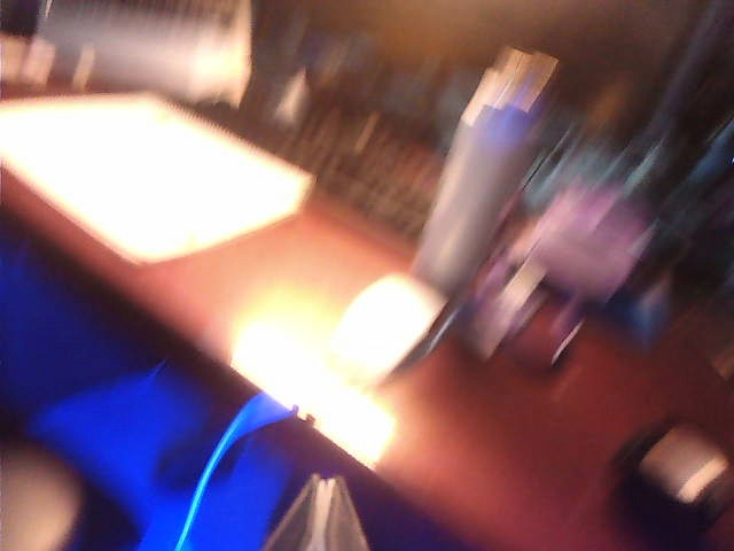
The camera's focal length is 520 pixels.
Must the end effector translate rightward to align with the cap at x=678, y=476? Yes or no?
Yes.
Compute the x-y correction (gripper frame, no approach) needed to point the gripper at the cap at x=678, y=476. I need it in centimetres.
19.6 to the right, then 18.9 down
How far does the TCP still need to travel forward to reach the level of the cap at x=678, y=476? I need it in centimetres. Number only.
16.3
